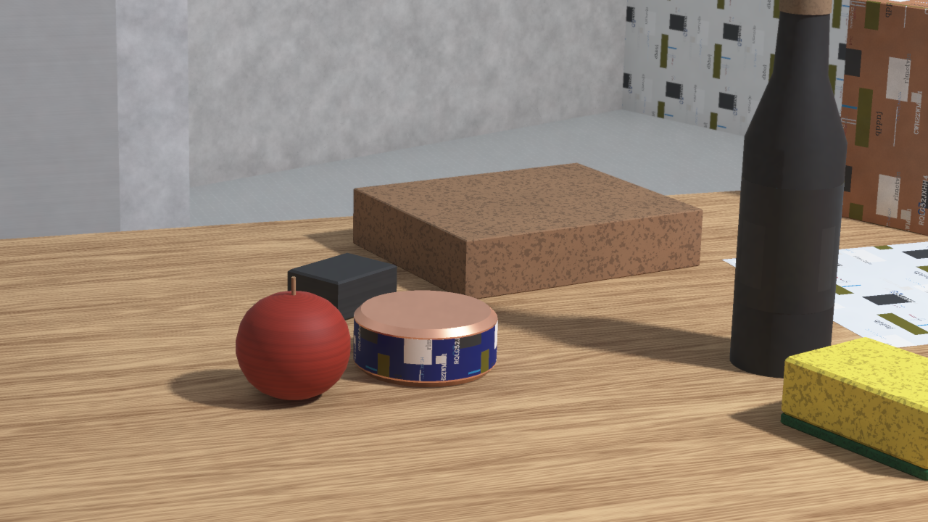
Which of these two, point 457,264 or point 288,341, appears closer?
point 288,341

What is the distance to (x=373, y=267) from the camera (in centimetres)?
129.9

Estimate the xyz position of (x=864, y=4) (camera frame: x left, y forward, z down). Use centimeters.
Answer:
(-30.2, 151.7, -19.3)

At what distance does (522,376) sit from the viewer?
3.882 ft

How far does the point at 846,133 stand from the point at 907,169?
5.8 cm

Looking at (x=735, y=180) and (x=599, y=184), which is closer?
(x=599, y=184)

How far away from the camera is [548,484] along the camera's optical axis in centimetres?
102.4

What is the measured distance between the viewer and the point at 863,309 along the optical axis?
1.331 meters

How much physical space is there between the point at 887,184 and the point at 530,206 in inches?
11.99

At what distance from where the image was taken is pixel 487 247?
132.3 centimetres

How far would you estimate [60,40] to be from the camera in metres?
3.653

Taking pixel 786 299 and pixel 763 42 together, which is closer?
pixel 786 299

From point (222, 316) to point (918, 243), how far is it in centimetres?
53.8

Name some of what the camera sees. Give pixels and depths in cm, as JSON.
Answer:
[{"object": "block", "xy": [346, 280], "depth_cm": 127.0}, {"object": "bottle", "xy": [790, 201], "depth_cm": 116.3}]

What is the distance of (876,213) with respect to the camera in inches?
60.79

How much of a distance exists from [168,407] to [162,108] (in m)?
2.854

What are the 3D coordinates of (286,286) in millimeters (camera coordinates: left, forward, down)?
(119, 1348, 17)

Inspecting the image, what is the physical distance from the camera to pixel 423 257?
136.7 centimetres
